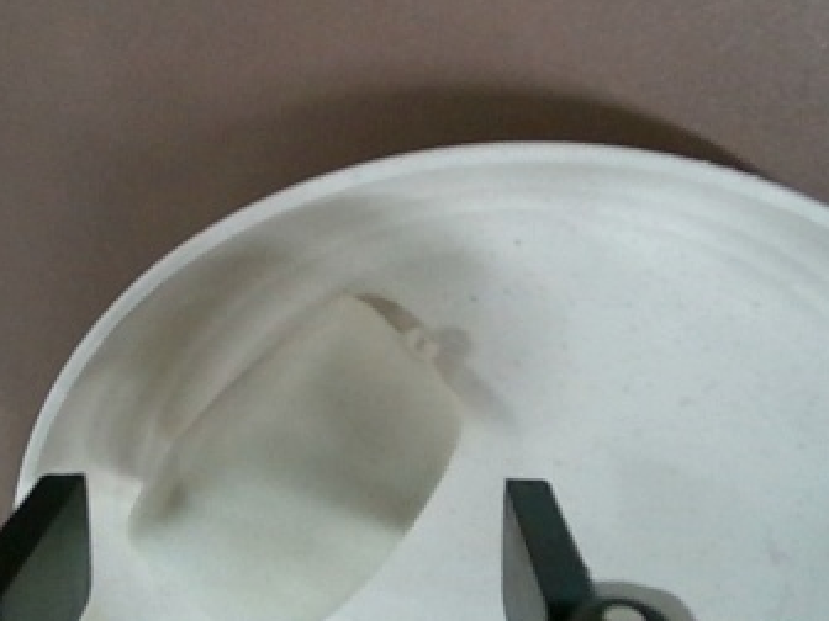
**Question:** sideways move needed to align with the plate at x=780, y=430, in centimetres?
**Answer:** right by 9.1cm

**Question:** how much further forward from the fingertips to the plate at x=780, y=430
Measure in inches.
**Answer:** 0.6in

